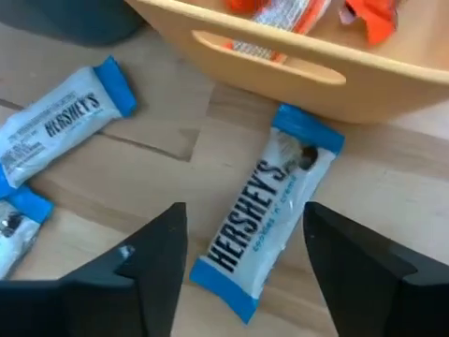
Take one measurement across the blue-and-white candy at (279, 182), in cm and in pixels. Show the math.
Actual size: about 9.3 cm
Edges: (219, 297), (315, 117)
Size in pixels = sqrt((315 - 219)^2 + (297 - 117)^2) = 204 px
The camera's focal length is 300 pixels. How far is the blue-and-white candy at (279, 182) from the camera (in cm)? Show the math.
Depth = focal length * actual size / size in pixels = 300 * 9.3 / 204 = 13.7 cm
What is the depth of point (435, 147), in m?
0.14
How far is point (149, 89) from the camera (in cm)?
16.4
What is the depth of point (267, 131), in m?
0.15
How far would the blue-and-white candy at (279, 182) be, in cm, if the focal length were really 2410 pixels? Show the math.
Depth = focal length * actual size / size in pixels = 2410 * 9.3 / 204 = 109.9 cm
